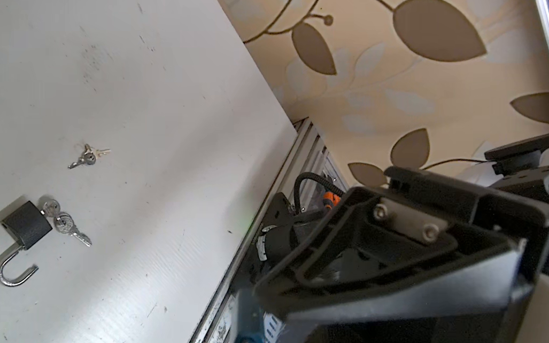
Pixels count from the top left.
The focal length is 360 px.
Prompt: The spot at (x=154, y=15) — depth in centimetres? Use a full sentence.
Response: The spot at (x=154, y=15) sits 49.9 cm from the camera.

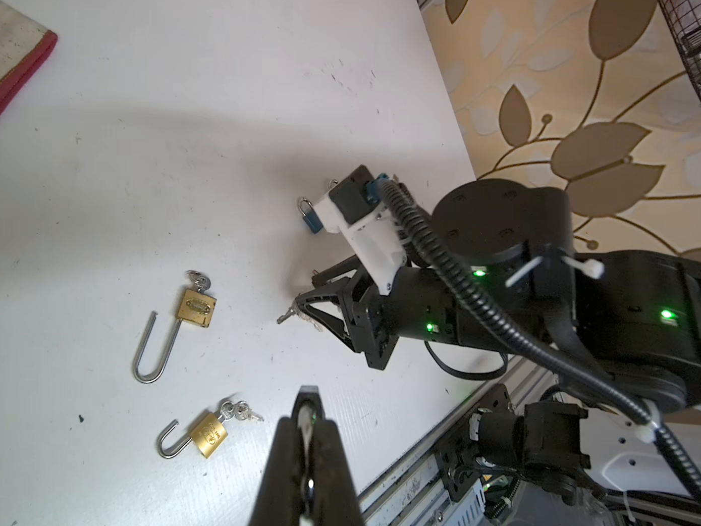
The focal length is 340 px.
Prompt: The spot at (x=75, y=413) — depth in centimetres? Use a full sentence.
Response: The spot at (x=75, y=413) sits 23.1 cm from the camera.

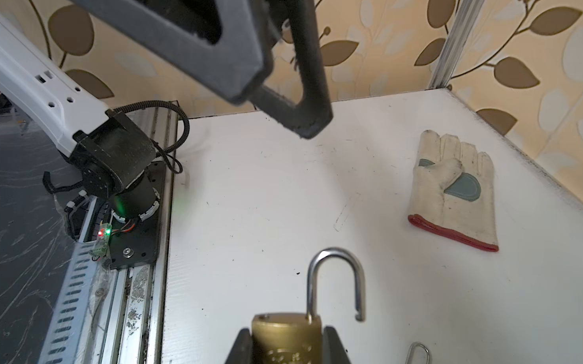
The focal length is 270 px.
Prompt: The spot at (x=498, y=251) — depth in centimetres? Use a full sentence.
Response: The spot at (x=498, y=251) sits 40.6 cm from the camera.

